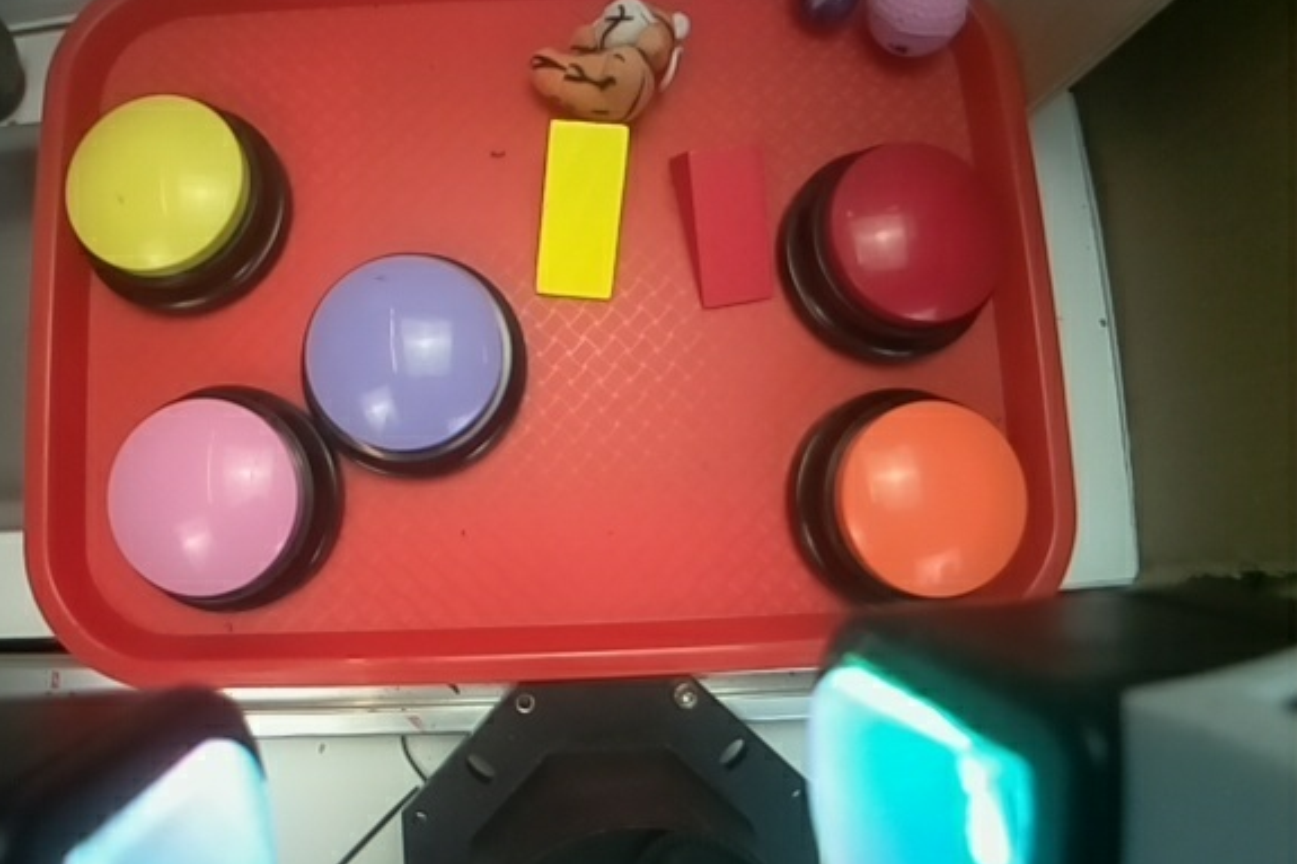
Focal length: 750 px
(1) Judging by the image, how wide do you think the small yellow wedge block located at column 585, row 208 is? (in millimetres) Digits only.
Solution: 32
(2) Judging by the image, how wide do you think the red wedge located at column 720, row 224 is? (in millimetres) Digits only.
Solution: 32
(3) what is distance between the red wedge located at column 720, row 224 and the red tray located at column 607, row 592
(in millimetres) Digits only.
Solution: 151
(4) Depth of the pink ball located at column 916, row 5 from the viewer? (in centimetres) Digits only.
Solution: 28.0
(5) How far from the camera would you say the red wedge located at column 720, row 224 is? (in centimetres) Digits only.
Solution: 29.1
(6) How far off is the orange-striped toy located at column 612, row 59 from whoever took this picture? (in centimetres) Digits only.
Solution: 28.0
